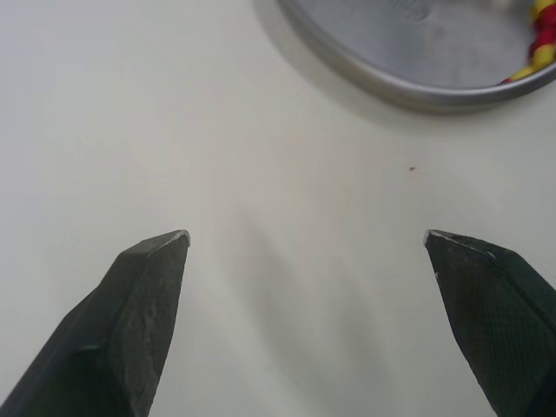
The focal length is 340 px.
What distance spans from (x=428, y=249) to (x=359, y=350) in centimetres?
6.6

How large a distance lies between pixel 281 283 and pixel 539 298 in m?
0.11

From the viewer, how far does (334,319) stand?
15.1cm

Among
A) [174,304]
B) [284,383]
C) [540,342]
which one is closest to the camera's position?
[540,342]

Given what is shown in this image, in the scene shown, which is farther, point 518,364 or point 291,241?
point 291,241

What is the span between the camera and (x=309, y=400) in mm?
143

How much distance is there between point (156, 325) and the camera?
0.240 feet

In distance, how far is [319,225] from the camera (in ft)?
0.54

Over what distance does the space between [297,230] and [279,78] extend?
87 millimetres

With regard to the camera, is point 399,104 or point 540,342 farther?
point 399,104

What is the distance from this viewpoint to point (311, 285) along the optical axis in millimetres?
157

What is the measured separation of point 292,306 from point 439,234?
0.265 ft

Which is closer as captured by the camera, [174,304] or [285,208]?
[174,304]

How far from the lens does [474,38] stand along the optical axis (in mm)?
176

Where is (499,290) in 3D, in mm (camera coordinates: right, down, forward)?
(45, 16, 69)

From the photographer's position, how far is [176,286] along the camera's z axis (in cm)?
9.0

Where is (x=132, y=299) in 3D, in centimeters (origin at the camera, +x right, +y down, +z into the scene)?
(-2.7, 1.6, 6.3)

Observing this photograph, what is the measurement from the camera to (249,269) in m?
0.16

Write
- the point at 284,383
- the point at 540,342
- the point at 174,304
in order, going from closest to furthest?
the point at 540,342 → the point at 174,304 → the point at 284,383

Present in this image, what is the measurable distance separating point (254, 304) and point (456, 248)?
0.10 metres

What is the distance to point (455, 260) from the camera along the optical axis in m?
0.09

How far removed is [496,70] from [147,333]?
194 millimetres

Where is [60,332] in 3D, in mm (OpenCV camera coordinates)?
(-38, 21, 58)
